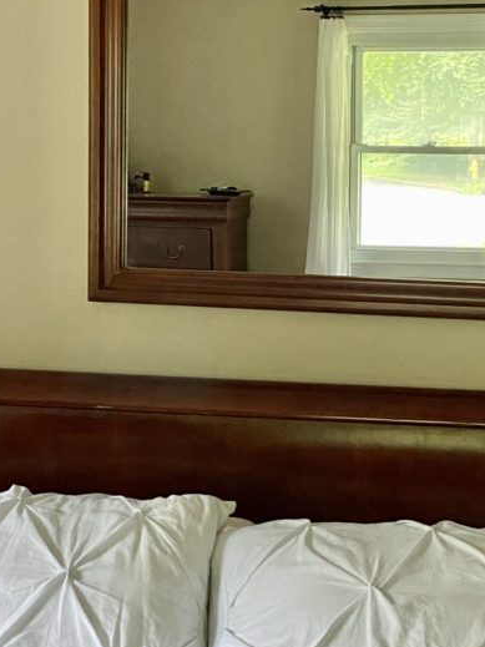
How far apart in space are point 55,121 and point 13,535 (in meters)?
0.84

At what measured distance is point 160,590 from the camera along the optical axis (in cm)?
168

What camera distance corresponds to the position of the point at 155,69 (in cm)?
200

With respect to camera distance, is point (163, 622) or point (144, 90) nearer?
point (163, 622)

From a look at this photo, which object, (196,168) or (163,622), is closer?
(163,622)

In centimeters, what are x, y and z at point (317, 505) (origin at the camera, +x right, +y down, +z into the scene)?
(15, 35, 195)

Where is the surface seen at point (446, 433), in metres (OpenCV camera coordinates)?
(0.39, 0.21, 1.89)

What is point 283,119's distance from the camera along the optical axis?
1.98 metres

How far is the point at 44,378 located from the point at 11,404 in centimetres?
8

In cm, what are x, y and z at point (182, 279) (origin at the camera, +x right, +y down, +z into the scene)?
(-12, -9, 204)

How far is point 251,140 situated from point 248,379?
19.0 inches

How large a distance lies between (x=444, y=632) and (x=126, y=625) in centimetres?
51

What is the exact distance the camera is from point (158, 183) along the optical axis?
2.03 meters

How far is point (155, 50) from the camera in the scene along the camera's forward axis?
6.56 feet

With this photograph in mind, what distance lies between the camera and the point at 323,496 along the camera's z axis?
6.38 ft

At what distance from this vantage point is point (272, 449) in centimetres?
195

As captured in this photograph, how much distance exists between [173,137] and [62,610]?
92cm

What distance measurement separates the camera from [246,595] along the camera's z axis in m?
1.66

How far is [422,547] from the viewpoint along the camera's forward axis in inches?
65.4

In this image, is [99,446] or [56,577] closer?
[56,577]

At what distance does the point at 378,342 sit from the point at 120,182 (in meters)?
0.61
